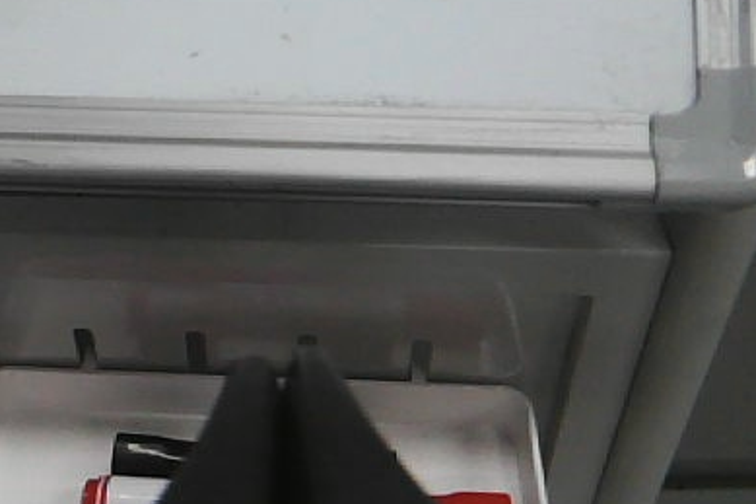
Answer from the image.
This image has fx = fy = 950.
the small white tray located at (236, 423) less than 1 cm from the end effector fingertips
No

